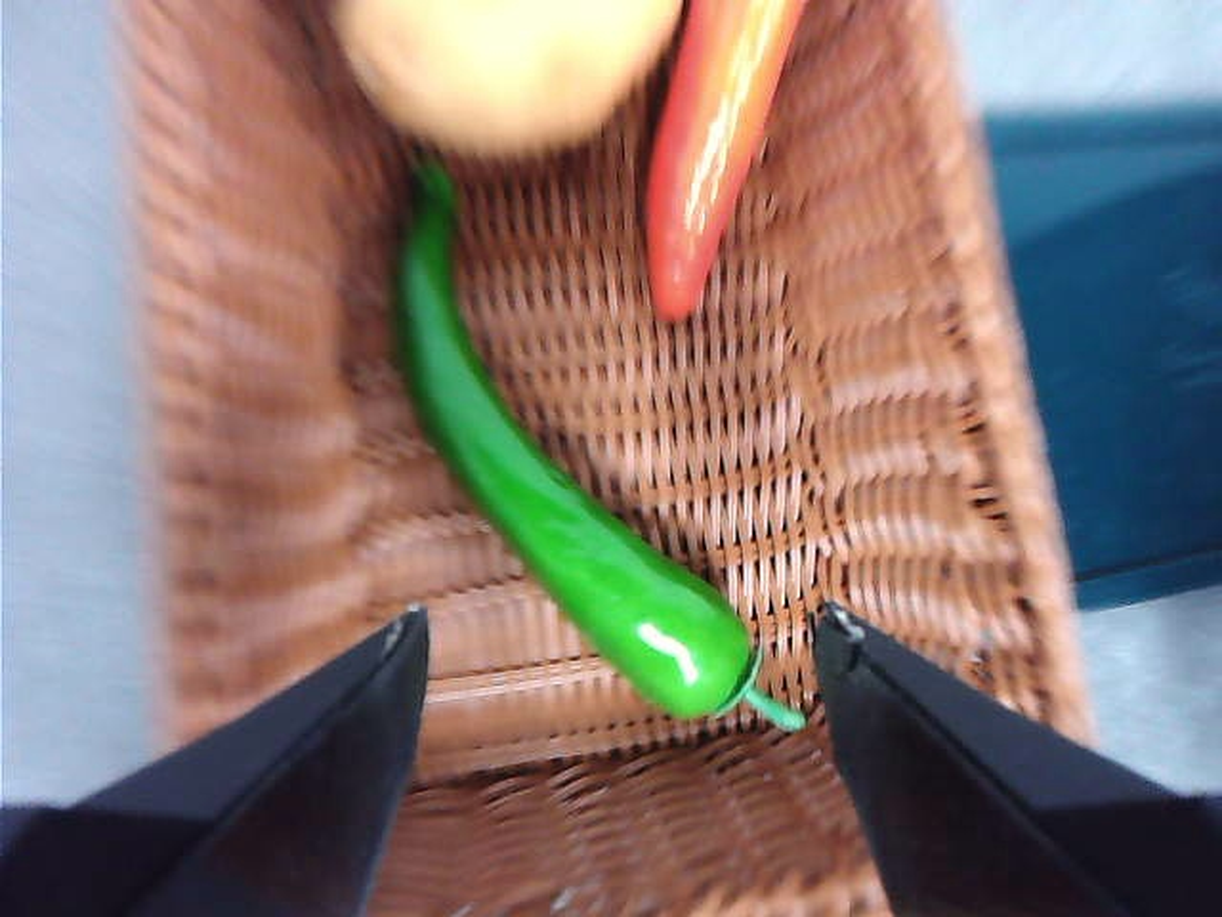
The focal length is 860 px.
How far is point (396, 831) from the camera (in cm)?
20.8
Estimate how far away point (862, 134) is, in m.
0.242
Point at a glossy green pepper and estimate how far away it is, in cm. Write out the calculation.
Location: (554, 516)
Endpoints: (401, 251), (709, 716)
Apparent size = sqrt((709 - 401)^2 + (716 - 251)^2) = 558 px
Actual size ≈ 14.7 cm
Depth = focal length * actual size / apparent size = 860 * 14.7 / 558 = 22.7 cm
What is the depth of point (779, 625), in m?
0.249
